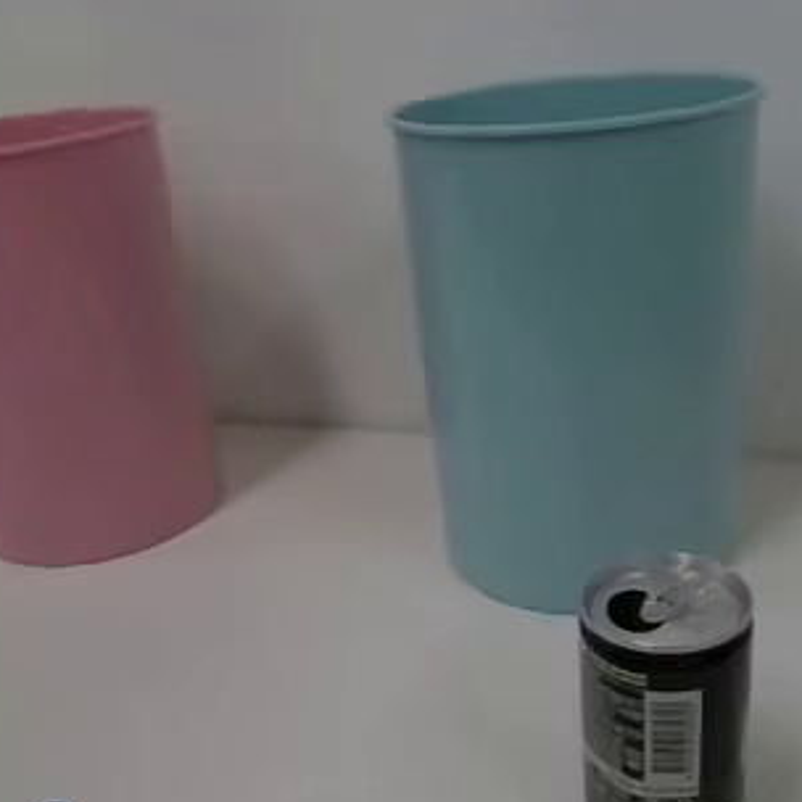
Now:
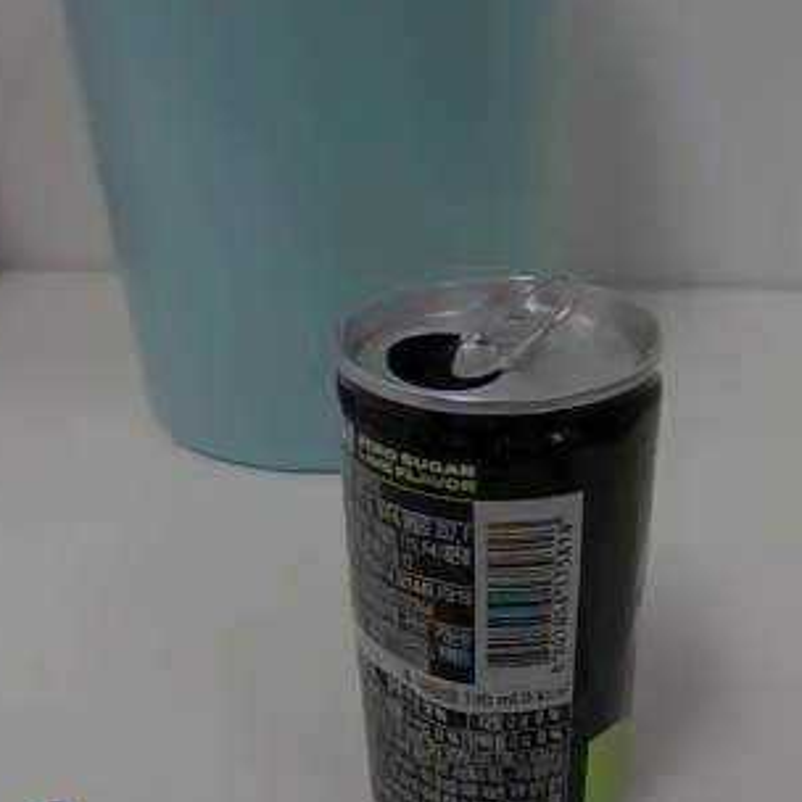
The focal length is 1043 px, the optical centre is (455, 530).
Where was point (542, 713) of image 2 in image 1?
[681, 800]
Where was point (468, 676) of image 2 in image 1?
[640, 776]
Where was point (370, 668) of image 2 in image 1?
[589, 764]
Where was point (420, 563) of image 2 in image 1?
[617, 716]
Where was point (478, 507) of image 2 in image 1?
[647, 694]
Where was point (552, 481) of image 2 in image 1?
[686, 683]
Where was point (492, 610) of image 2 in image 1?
[654, 744]
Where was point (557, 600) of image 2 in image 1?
[689, 741]
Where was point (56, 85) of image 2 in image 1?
[391, 305]
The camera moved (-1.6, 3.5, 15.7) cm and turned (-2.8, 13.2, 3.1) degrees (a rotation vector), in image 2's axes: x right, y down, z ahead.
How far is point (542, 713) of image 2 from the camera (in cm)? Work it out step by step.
Match in image 1: (681, 800)
Lens distortion: small
With the camera's turn undone = (681, 800) rotated by (2.8, -13.2, -3.1) degrees = (449, 735)
Shift in x = 449 - 542 = -93 px
Pixels from centre = 449 - 455 = -6 px
Depth = (focal length · move right - pixels from centre · move ahead) / shift = (1043 · (-1.6) - (-6) · 15.7) / (-93) = (-1668.8 - (-94.2)) / (-93) = -1574.6 / (-93) = 16.9 cm
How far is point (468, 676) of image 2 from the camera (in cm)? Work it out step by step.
Match in image 1: (640, 776)
Lens distortion: small
With the camera's turn undone = (640, 776) rotated by (2.8, -13.2, -3.1) degrees = (409, 716)
Shift in x = 409 - 468 = -59 px
Pixels from centre = 409 - 455 = -46 px
Depth = (focal length · move right - pixels from centre · move ahead) / shift = (1043 · (-1.6) - (-46) · 15.7) / (-59) = (-1668.8 - (-722.2)) / (-59) = -946.6 / (-59) = 16.0 cm
